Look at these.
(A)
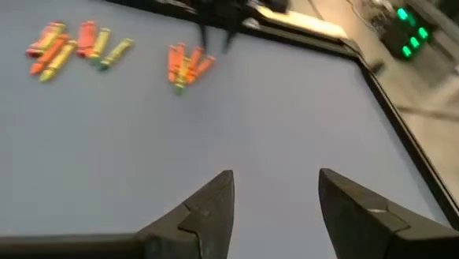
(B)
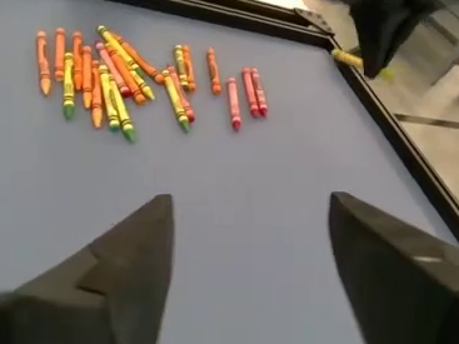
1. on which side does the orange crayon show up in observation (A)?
left
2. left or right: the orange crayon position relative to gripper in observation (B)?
left
